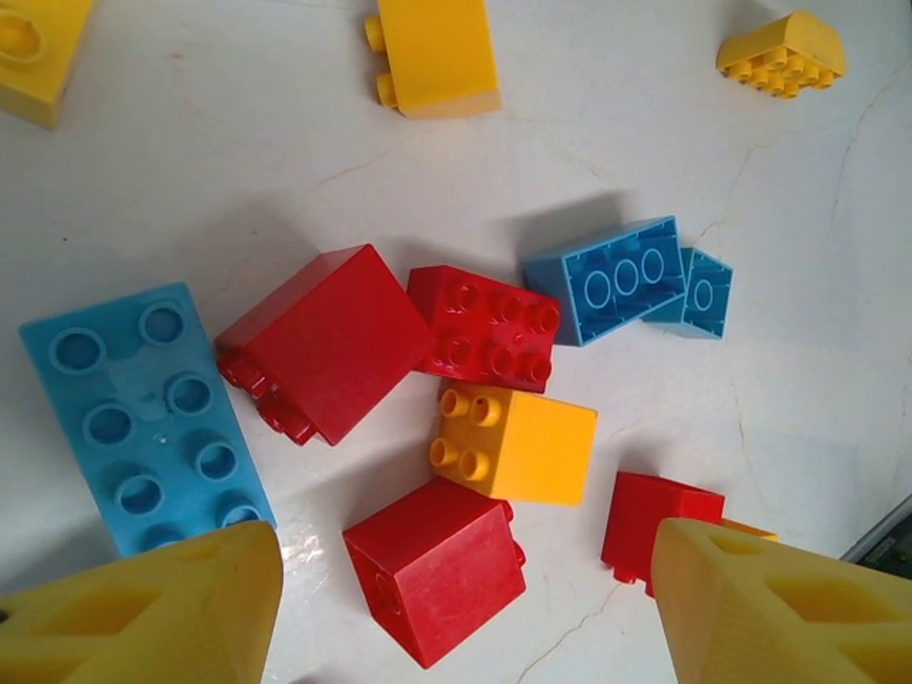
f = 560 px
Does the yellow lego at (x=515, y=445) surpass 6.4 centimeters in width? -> Nope
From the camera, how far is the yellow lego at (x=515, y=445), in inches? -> Around 6.4 inches
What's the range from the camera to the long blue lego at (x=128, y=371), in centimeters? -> Around 11.5 centimeters
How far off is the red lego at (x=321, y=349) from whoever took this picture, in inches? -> Around 5.0 inches
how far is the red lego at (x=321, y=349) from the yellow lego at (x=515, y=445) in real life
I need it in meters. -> Around 0.065 meters
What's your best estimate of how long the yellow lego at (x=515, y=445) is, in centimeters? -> Around 4.8 centimeters
